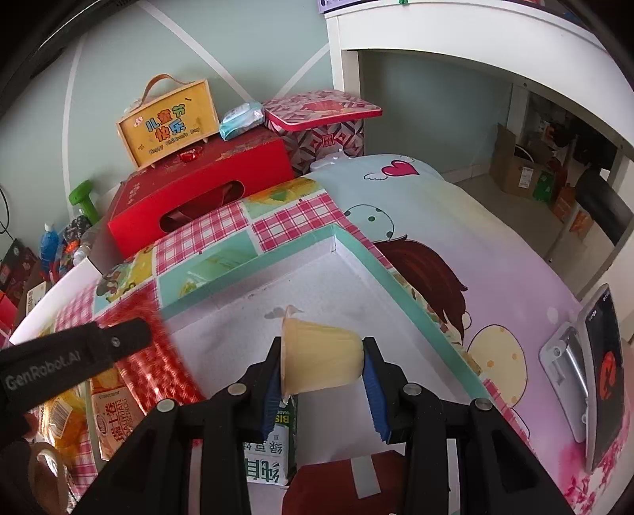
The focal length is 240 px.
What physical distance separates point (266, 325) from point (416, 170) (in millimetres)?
286

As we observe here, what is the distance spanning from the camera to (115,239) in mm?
294

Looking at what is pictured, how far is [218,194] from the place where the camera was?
351 millimetres

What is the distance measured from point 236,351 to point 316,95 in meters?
0.527

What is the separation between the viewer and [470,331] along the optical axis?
6.20 inches

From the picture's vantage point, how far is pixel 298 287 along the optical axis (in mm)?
204

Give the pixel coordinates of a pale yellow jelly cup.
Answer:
[321,361]

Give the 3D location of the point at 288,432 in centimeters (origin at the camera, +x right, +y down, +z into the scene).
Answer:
(-1.8, 8.4, 11.5)

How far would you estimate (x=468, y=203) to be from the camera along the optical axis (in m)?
0.250

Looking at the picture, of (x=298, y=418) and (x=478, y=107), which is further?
(x=478, y=107)

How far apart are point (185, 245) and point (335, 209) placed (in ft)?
0.576

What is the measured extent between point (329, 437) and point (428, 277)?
145 mm

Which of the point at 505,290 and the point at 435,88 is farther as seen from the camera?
the point at 435,88

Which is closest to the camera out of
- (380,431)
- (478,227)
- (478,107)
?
(380,431)

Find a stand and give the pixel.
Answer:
(563, 388)

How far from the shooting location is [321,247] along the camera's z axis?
0.214 m

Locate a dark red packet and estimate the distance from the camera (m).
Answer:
[356, 487], 0.061 m

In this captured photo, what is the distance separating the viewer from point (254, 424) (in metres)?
0.064

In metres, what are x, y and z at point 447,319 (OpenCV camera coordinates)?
(0.096, 0.031, 0.166)

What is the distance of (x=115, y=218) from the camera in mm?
284
